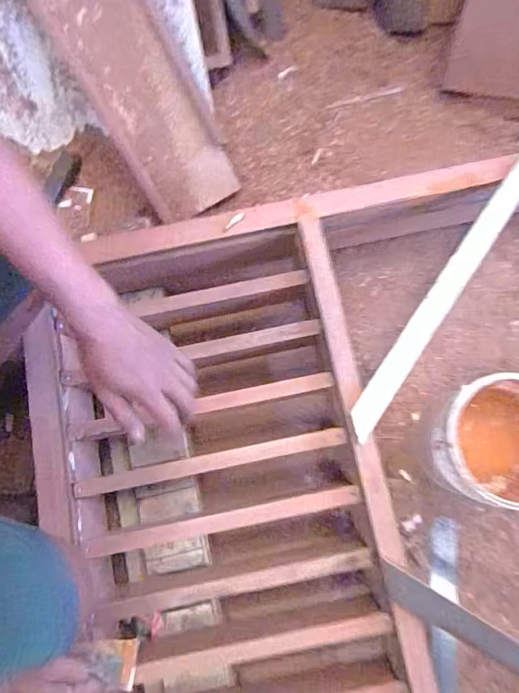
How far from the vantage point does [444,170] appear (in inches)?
28.46

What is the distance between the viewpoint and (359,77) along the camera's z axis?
0.984 m

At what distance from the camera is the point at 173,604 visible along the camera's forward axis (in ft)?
2.009

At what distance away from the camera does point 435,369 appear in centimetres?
84.6

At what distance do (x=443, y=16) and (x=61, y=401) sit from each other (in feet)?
3.680

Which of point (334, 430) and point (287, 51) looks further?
point (287, 51)

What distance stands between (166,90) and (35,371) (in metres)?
0.550

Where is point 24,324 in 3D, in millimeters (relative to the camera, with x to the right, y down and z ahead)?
(-321, -30, 618)

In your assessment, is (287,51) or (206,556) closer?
(206,556)

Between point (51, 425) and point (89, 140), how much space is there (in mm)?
628

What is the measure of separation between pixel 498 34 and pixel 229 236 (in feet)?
2.724

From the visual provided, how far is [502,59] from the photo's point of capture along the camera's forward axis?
102.3 cm

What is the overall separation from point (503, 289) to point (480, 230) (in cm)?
27.0

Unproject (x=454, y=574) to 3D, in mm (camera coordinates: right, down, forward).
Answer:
(332, 388, 768)

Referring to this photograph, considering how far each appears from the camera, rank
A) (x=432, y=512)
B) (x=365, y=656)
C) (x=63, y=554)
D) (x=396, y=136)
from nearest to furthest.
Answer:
(x=63, y=554) → (x=365, y=656) → (x=432, y=512) → (x=396, y=136)

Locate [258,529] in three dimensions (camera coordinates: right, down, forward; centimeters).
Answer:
(-0.2, 32.1, 78.9)

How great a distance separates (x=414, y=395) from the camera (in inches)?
32.82

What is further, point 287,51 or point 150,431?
point 287,51

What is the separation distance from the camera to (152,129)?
2.743 feet

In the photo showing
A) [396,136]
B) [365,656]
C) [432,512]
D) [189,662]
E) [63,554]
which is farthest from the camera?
[396,136]

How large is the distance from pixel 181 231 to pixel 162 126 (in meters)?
0.256

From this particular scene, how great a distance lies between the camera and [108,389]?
454 mm

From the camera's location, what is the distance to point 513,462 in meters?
0.758
